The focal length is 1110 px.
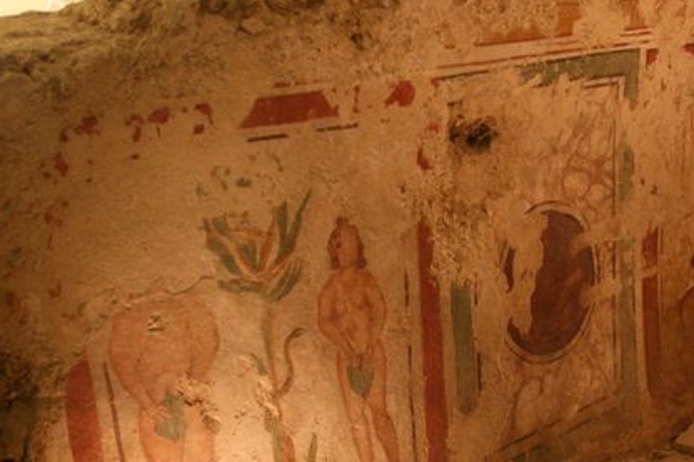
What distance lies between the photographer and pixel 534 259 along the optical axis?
3111 millimetres

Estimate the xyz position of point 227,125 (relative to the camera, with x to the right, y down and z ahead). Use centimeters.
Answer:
(-26, -23, 249)

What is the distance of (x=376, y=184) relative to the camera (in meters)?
2.75

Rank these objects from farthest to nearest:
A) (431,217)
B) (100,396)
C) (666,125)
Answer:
(666,125), (431,217), (100,396)

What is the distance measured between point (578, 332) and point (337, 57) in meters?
1.17

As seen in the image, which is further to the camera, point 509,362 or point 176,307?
point 509,362

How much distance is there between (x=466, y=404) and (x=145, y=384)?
3.03 feet

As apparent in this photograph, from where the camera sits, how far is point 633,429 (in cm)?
341

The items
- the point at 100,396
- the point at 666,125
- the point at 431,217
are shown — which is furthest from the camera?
the point at 666,125

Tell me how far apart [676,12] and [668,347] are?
1.06m

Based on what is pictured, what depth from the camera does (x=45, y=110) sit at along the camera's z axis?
229cm

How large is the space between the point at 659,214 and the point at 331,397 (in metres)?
1.34

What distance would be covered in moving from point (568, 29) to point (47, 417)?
1710 mm

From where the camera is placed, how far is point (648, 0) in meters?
3.25

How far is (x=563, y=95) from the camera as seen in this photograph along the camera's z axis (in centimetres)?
310

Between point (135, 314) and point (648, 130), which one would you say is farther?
point (648, 130)

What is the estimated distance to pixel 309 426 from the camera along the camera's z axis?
2686mm

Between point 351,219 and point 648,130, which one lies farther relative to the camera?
point 648,130

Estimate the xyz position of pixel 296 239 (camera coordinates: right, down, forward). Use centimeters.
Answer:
(-12, 2, 263)

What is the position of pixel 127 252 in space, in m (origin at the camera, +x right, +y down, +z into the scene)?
(-0.46, 0.05, 2.41)

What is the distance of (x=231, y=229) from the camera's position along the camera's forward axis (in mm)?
2533

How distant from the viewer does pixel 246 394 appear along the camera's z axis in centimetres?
259

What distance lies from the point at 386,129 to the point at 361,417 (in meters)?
0.72
